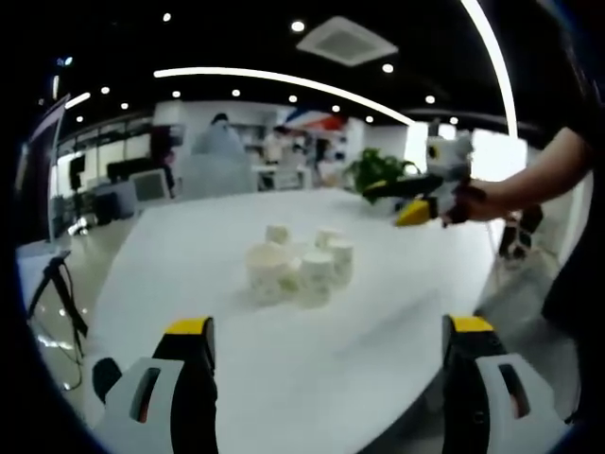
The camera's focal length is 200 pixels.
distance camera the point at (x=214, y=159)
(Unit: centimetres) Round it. That's 100 cm.
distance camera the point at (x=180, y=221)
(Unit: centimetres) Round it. That's 63 cm.
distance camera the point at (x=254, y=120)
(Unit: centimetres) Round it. That's 433 cm.
